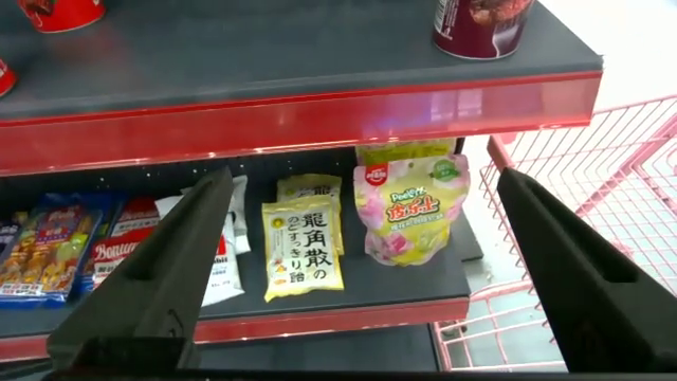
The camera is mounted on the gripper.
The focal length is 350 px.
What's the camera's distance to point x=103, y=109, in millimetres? Point x=103, y=109 lies at roughly 269 mm from the camera.
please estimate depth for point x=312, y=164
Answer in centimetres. The distance from the camera to point x=312, y=164 is 74.8 cm.
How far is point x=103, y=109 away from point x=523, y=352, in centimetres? The straight-line distance between point x=103, y=109 and point x=523, y=352 is 121.7 cm.
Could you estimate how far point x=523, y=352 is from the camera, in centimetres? Point x=523, y=352 lies at roughly 105.0 cm from the camera.
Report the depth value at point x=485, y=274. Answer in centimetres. Point x=485, y=274 sits 121.4 cm from the camera.
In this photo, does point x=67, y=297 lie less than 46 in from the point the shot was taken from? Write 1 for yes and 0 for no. 1
